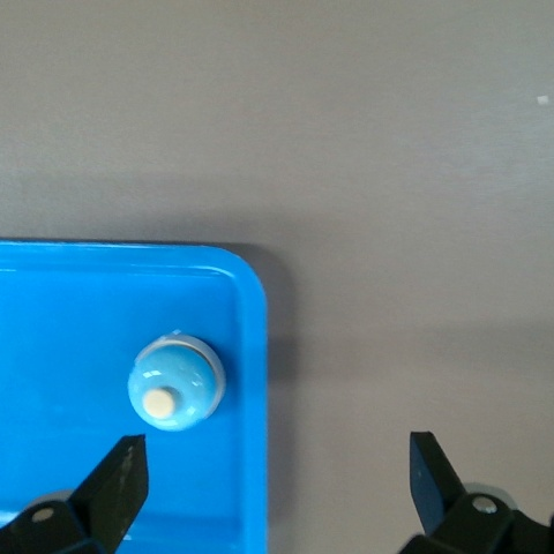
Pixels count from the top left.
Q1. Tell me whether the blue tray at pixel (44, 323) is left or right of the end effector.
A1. Left.

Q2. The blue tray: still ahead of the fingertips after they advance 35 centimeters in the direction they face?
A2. Nope.

